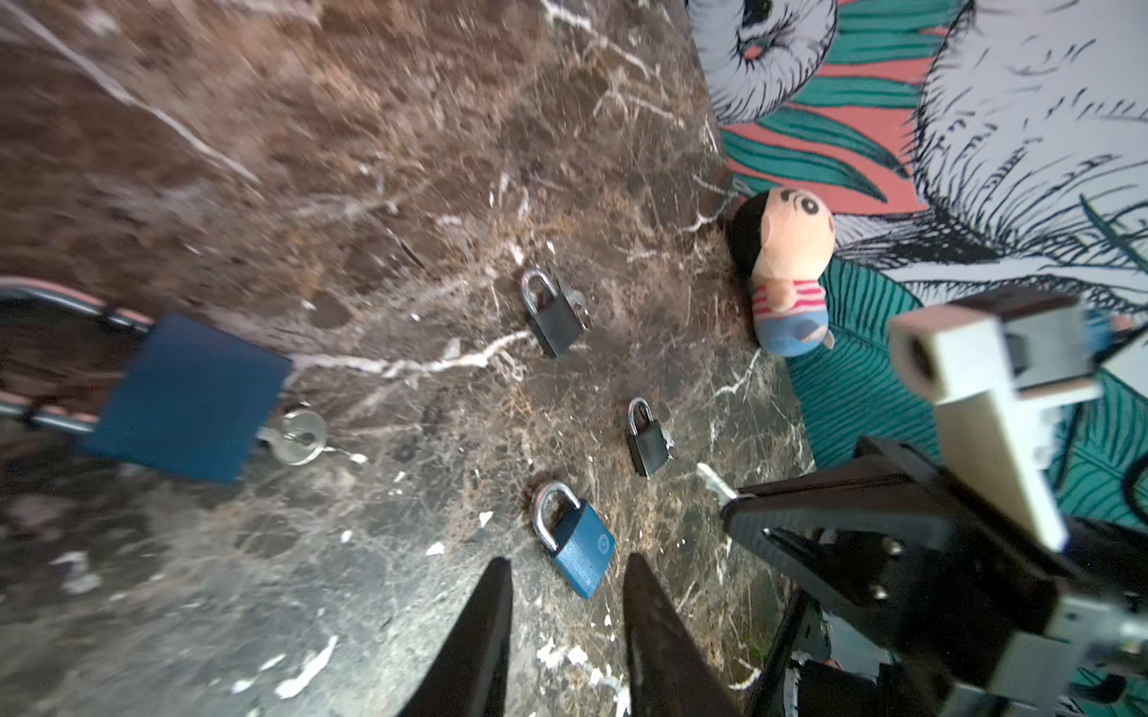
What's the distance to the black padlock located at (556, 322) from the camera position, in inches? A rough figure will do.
10 inches
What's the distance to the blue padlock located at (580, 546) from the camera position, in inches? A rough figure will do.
9 inches
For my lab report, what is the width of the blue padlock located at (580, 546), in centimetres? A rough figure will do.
4 centimetres
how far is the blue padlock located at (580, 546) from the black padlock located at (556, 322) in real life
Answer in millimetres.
123 millimetres
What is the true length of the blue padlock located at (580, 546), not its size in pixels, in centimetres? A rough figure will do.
6 centimetres
